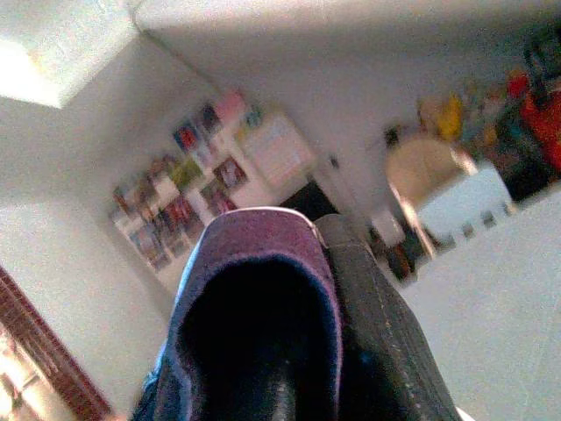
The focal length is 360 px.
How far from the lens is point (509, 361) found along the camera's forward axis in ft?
1.31

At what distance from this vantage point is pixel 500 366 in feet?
1.32

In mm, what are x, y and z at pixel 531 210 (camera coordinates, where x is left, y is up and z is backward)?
(-488, -9, -689)

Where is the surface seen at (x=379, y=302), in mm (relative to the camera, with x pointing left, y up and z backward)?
(-18, -17, -63)

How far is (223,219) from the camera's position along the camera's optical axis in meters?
0.07

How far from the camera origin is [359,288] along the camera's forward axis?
2.55 inches

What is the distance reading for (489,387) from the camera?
38.7 cm

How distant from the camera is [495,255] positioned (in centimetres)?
62.3

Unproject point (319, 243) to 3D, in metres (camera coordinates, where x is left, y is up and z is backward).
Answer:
(-0.008, -0.008, -0.072)

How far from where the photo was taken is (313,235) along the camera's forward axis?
70 millimetres

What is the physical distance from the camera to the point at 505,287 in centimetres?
52.5

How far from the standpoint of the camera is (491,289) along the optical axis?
1.773ft
